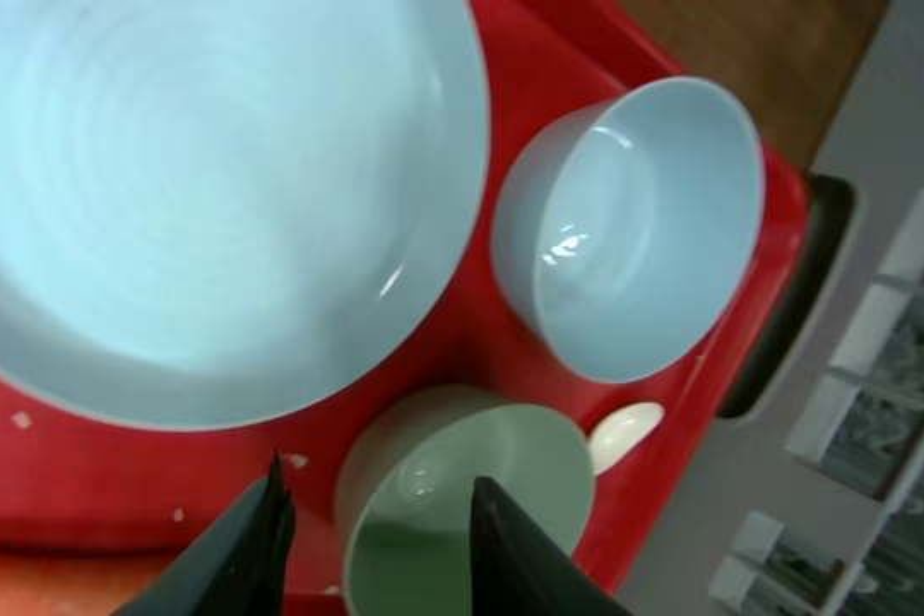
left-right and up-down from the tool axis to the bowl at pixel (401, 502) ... Right 1 cm, down 13 cm.
